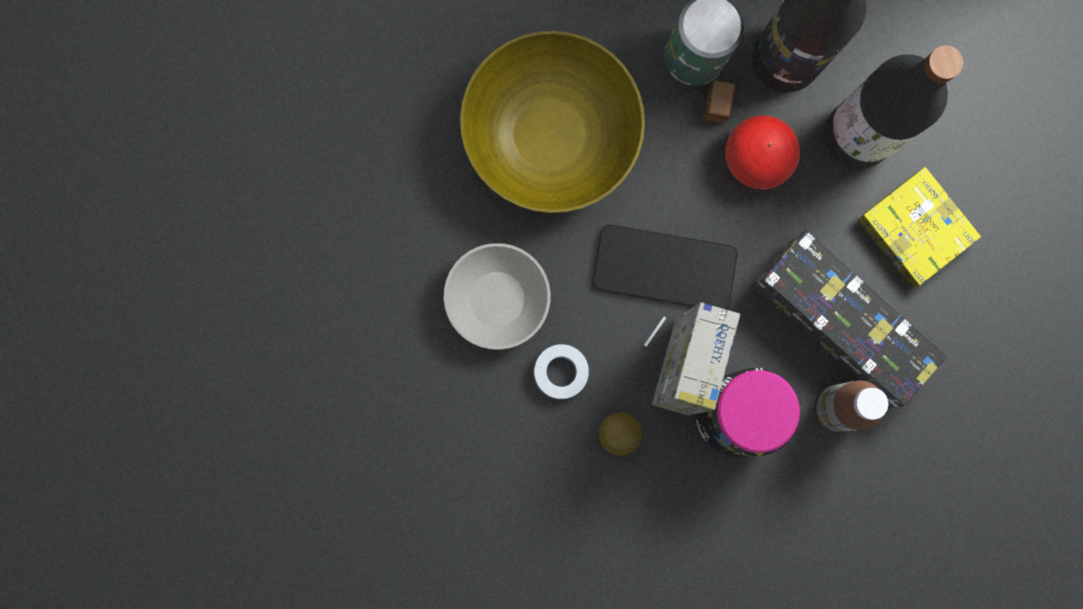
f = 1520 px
Q: The bottle at (891, 107) is how far from the camera? Use m. Digits only.
A: 1.44
Q: Distance, pixel (654, 290) to the box at (848, 320)? Use m. Digits only.
A: 0.20
Q: How far are the ball at (620, 434) and the bottle at (891, 107) from each other? Use m. Digits only.
A: 0.42
Q: Tell me how far into the scene the jar at (750, 414) sits, measured from the camera. Use m. Digits only.
A: 1.48
